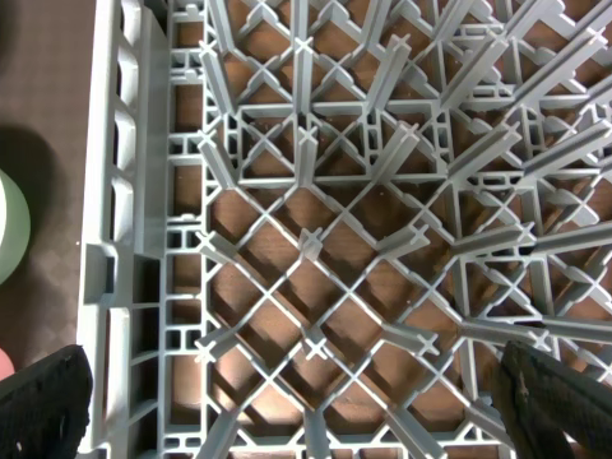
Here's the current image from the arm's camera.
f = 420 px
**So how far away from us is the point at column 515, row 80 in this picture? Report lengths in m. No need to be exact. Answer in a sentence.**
The point at column 515, row 80 sits 0.31 m from the camera.

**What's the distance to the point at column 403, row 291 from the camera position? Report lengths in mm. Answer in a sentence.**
The estimated depth of the point at column 403, row 291 from the camera is 293 mm.

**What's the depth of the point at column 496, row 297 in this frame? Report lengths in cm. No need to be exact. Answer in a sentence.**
The point at column 496, row 297 is at a depth of 29 cm.

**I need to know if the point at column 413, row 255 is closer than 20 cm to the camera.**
No

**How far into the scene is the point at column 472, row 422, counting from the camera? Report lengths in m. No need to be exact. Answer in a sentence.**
The camera sees the point at column 472, row 422 at a depth of 0.27 m.

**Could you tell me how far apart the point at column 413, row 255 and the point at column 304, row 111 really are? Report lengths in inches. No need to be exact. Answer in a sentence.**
A straight line from the point at column 413, row 255 to the point at column 304, row 111 would be 5 in long.

